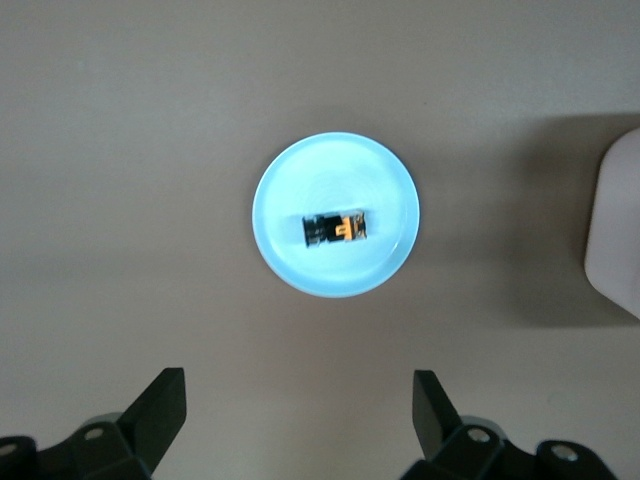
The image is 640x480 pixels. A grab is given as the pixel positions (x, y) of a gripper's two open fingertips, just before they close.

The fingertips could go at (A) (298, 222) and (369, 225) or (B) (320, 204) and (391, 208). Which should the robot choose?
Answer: A

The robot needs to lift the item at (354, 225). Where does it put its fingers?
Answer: [[331, 203], [336, 246]]

